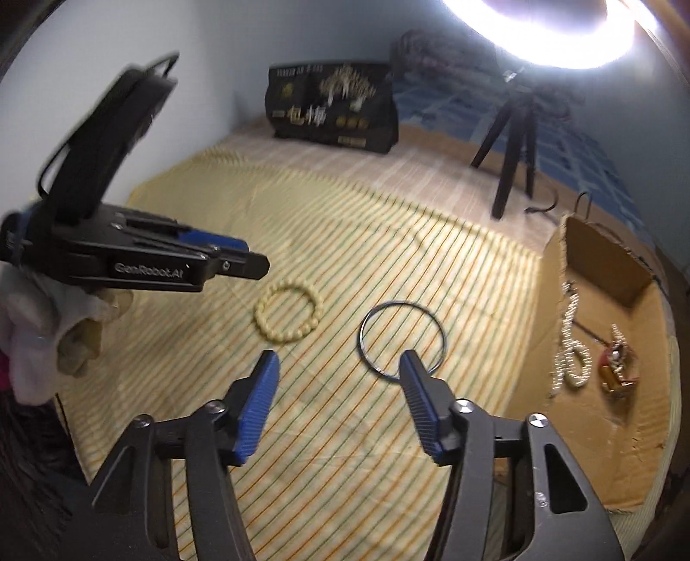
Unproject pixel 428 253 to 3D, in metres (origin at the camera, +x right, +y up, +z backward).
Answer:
(0.087, 0.033, -0.248)

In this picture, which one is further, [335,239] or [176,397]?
[335,239]

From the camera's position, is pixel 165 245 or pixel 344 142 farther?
pixel 344 142

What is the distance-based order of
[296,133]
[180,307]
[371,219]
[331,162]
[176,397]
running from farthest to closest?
[296,133] → [331,162] → [371,219] → [180,307] → [176,397]

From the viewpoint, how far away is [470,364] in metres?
0.182

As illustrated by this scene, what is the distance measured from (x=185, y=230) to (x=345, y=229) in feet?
0.531

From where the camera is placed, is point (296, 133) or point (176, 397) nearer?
point (176, 397)

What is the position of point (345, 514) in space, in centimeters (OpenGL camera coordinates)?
(0.4, -15.0, -12.7)

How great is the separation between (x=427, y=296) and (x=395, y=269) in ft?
0.129

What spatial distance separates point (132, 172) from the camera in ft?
1.140

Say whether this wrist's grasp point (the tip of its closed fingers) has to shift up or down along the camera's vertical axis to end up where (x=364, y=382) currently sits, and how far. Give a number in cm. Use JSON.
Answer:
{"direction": "down", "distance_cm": 3.2}

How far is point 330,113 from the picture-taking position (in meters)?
0.364

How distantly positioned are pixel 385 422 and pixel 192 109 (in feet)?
1.944

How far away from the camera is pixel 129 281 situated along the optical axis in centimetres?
8.7

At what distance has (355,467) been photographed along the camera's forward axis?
148 mm

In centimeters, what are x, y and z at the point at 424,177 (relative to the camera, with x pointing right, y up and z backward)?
(12.0, 15.3, -33.6)

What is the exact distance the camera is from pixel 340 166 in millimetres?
358

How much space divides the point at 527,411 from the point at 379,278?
0.164 meters

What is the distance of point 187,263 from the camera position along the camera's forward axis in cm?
10.8

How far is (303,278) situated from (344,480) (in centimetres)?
17.1

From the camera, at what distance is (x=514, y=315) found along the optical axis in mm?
201

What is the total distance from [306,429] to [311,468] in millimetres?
29

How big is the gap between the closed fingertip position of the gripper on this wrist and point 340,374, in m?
0.065

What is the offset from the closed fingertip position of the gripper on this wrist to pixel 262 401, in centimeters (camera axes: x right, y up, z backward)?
(-3.0, -0.8, 3.7)

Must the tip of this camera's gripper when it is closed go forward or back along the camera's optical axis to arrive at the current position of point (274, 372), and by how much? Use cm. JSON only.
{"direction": "back", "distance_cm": 2.0}

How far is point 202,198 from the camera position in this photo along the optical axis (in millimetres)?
334

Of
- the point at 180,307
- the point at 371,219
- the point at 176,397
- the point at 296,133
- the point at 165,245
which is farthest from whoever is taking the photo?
the point at 296,133
